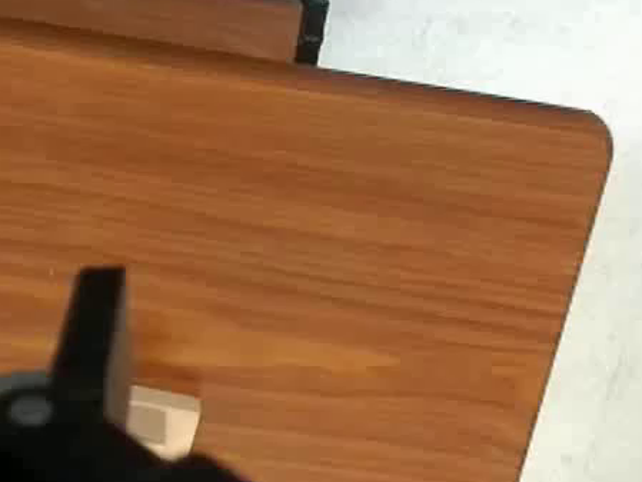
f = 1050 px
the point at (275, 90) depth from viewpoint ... 45 cm.
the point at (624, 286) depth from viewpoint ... 150 cm.
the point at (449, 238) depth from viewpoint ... 48 cm.
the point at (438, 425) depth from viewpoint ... 52 cm.
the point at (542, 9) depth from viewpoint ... 135 cm.
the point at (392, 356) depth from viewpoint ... 50 cm.
